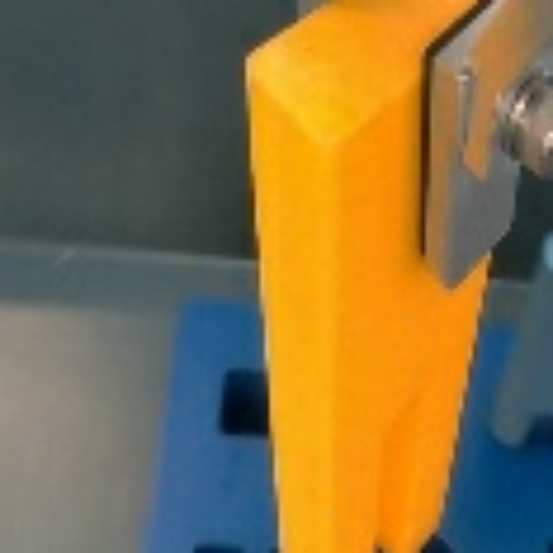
Prompt: depth of pixel column 73, row 541
A) 245 mm B) 156 mm C) 384 mm D) 99 mm
Response: C

Prompt: what is distance of pixel column 319, row 337 to the camera
A) 426 mm B) 147 mm C) 250 mm D) 86 mm
Response: B

Prompt: How far away does pixel column 229, row 186 sit from the point where this was shot?
A) 442 mm B) 1596 mm C) 840 mm
Response: A

Prompt: How far is pixel column 366, row 248 from pixel column 172, row 82?
A) 295 mm B) 206 mm
Response: A

Prompt: Depth ordering question: pixel column 366, row 248 in front of pixel column 11, row 389 relative to the camera?
A) No B) Yes
Response: B

Prompt: whats closer to the camera pixel column 475, row 210 or pixel column 172, row 82
A) pixel column 475, row 210 B) pixel column 172, row 82
Response: A

Prompt: Tell me how far it is between pixel column 73, row 541 and pixel column 11, row 389.
A) 47 mm B) 134 mm C) 28 mm D) 79 mm
Response: D

